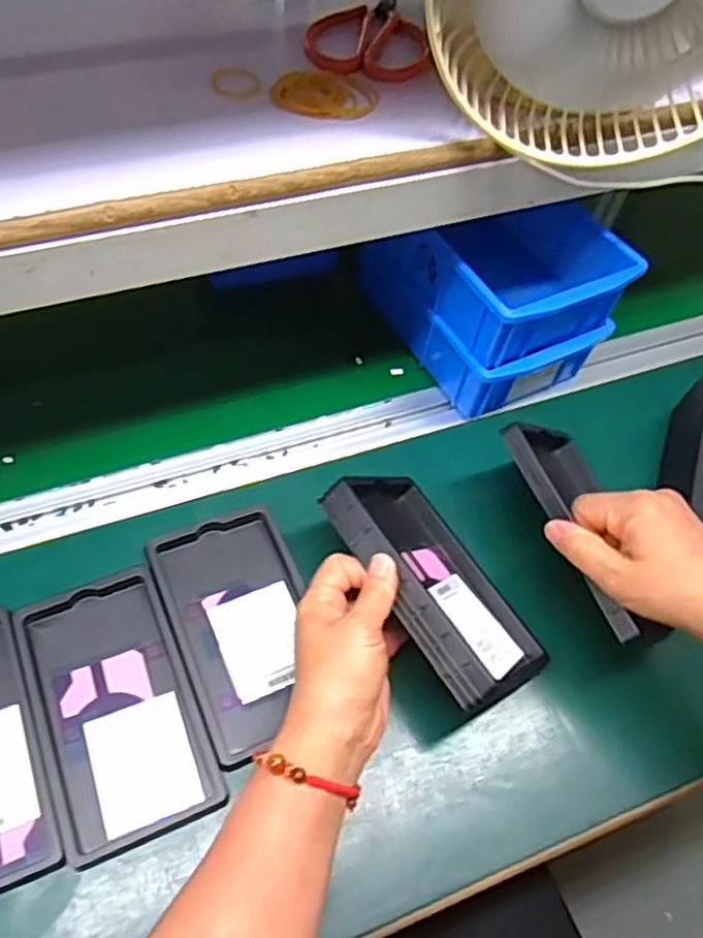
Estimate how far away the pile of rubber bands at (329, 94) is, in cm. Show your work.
Opposite edges: (271, 85), (375, 106)
True size ≈ 6.4 cm
Size in the image = √((375 − 271)² + (106 − 85)²) = 106 px
Focal length ≈ 710 px
Depth = focal length × true size ÷ size in the image = 710 × 6.4 ÷ 106 = 42.9 cm
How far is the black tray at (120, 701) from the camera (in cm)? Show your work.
Opposite edges: (60, 595), (148, 839)
True size ≈ 16.2 cm
Size in the image = √((148 − 60)² + (839 − 595)²) = 259 px
Depth = focal length × true size ÷ size in the image = 710 × 16.2 ÷ 259 = 44.4 cm
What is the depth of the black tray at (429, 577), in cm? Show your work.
Opposite edges: (349, 477), (505, 697)
True size ≈ 17.8 cm
Size in the image = √((505 − 349)² + (697 − 477)²) = 270 px
Depth = focal length × true size ÷ size in the image = 710 × 17.8 ÷ 270 = 46.8 cm
